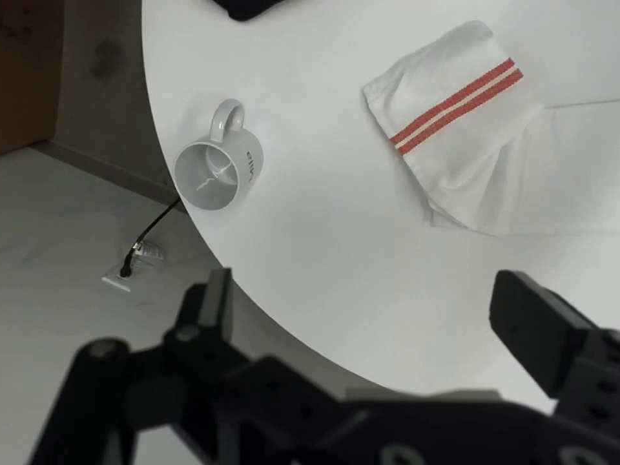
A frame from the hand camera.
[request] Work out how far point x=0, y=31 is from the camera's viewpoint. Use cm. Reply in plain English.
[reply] Point x=0, y=31 appears at a camera distance of 113.2 centimetres.
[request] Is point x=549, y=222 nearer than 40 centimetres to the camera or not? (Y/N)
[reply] N
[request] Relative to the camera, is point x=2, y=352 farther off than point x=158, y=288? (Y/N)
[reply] N
